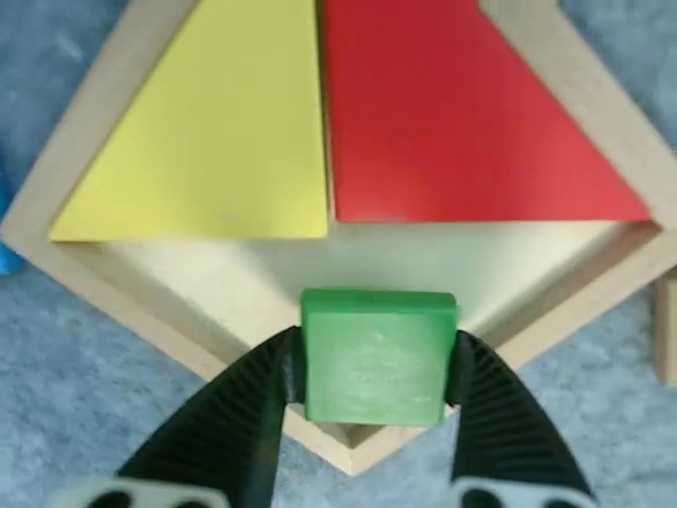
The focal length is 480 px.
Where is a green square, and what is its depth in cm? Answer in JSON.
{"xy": [380, 361], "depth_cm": 11.2}
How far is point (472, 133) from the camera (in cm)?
9.7
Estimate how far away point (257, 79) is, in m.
0.095
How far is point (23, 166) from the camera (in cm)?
11.8
